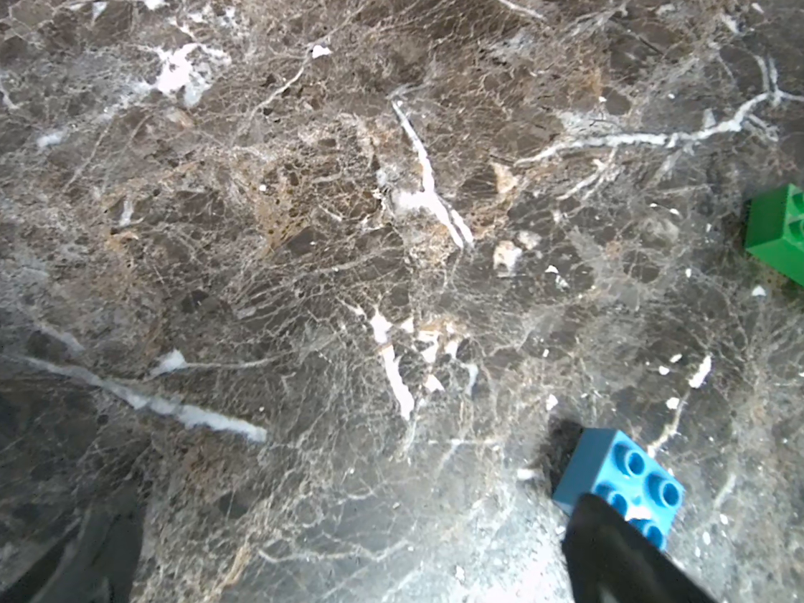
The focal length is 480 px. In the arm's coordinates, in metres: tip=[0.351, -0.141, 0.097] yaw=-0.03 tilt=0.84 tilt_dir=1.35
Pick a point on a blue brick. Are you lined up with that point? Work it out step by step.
Blue brick: pixel (610, 469)
Going straight down, the gripper lands at: (295, 479)
Error right in the picture ≈ 0.113 m
Error up in the picture ≈ 0.003 m
Picture right, in the arm's axes = (cos(yaw), sin(yaw)) = (cos(-0.03), sin(-0.03)) = (1.000, -0.030)
Picture up, in the arm's axes = (-sin(yaw), cos(yaw)) = (0.030, 1.000)
Move = error right × picture right + error up × picture up = 0.113 × (1.000, -0.030) + 0.003 × (0.030, 1.000) = (0.113, 0.000) m
New position = tip + move = (0.351, -0.141) + (0.113, 0.000) = (0.464, -0.141) m
Distance to move = √(0.113² + 0.000²) = 0.113 m
Lined up (within 0.02 m)? 0.113 ≥ 0.02, so no
